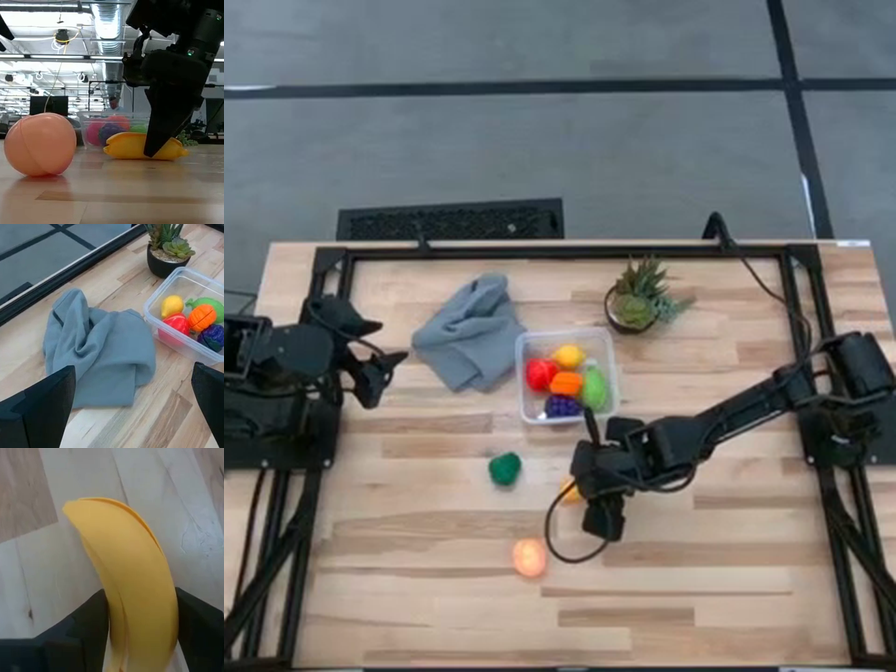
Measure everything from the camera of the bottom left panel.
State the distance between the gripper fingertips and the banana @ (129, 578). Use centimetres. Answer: The banana @ (129, 578) is 2.6 cm away.
